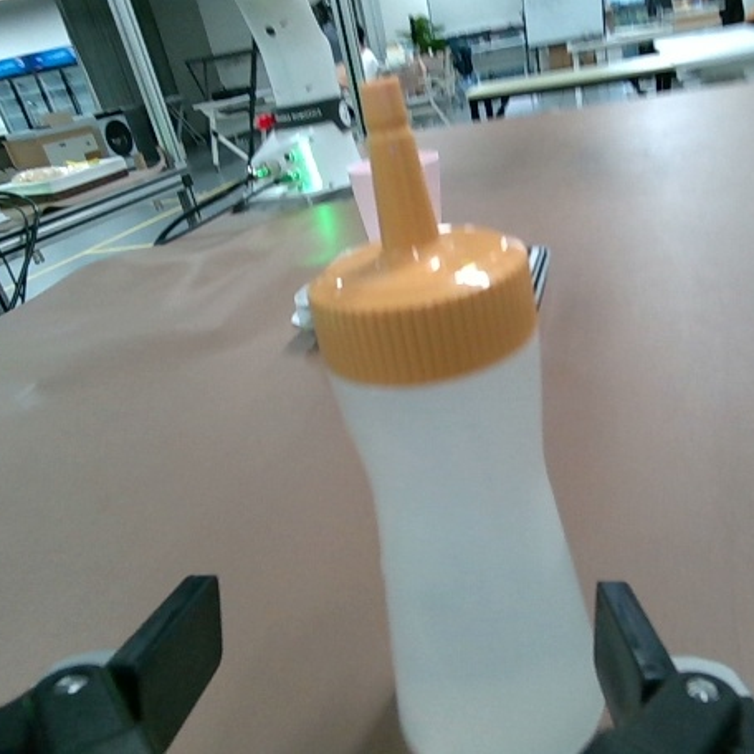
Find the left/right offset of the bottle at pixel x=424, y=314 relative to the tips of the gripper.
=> Just about 0.4 cm to the right.
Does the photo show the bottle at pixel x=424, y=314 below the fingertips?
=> No.
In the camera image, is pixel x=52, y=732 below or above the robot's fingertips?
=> Pixel x=52, y=732 appears below the robot's fingertips in the camera image.
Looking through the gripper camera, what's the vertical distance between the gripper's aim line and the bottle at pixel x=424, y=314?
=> Offset is 7.3 cm up.
